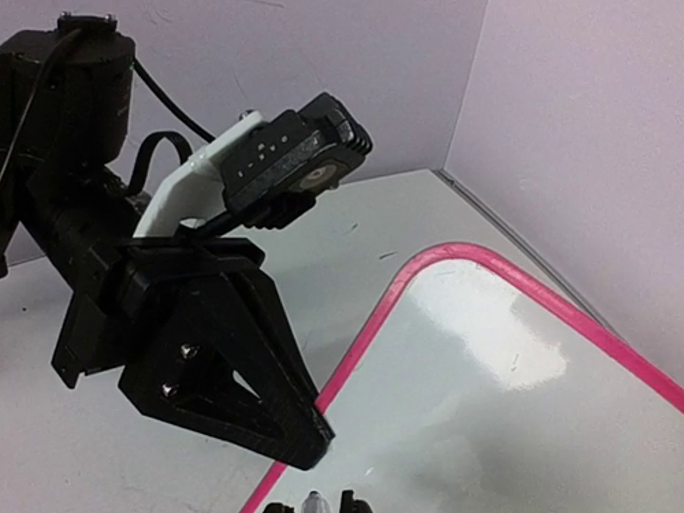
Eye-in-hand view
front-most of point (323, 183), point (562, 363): point (562, 363)
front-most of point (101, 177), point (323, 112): point (323, 112)
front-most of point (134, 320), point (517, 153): point (134, 320)
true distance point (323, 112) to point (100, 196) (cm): 11.7
